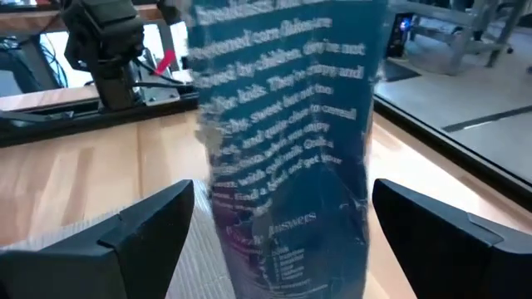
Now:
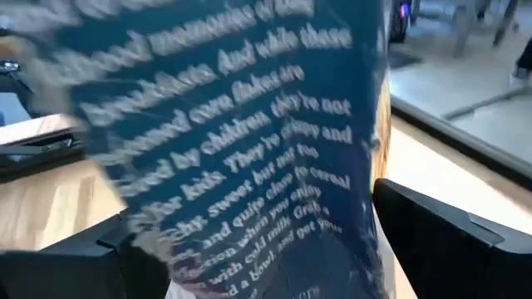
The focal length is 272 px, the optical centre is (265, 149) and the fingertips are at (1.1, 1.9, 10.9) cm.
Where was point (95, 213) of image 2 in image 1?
[92, 179]
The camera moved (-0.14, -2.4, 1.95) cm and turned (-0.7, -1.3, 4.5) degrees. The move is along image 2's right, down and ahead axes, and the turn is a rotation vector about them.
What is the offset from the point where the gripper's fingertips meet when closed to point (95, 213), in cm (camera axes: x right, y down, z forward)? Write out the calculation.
Same point in image 1: (92, 179)
Lens distortion: small
With the camera's turn undone = (92, 179) rotated by (0.7, 1.3, -4.5) degrees = (103, 188)
Parallax in y = 188 − 213 = -25 px
Pixels from centre = 188 − 149 = 39 px
Depth = (focal length × move down − pixels from centre × move ahead) / parallax = (272 × (-2.4) − 39 × 1.95) / (-25) = (-652.8 − 76.05) / (-25) = -728.85 / (-25) = 29.2 cm
Right of the camera ≈ -18.6 cm
Down from the camera ≈ 7.0 cm
From the fingertips = (right, down, depth) − fingertips = (-18.6, 7.0, 29.2) − (1.1, 1.9, 10.9) = (-19.7, 5.1, 18.3) cm
Between the fingers? no
